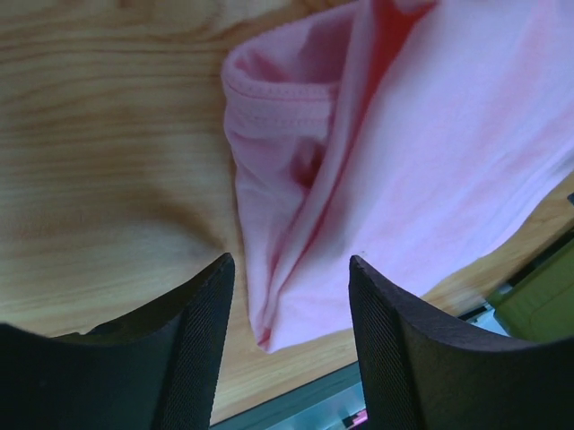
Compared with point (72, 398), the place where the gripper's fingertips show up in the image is higher.
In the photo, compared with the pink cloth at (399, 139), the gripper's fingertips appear lower.
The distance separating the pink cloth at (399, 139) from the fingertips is 6.8 cm.
